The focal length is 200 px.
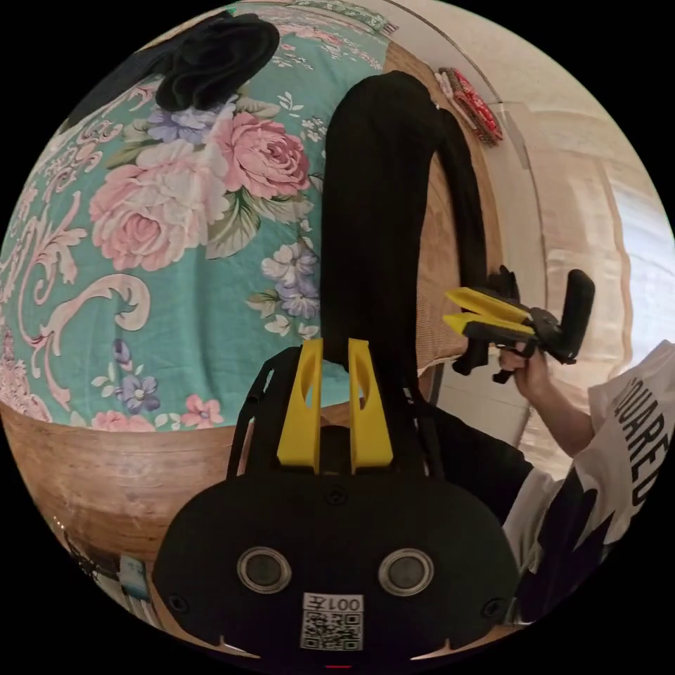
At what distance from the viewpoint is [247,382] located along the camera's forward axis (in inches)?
8.18

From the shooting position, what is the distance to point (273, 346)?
0.734 feet
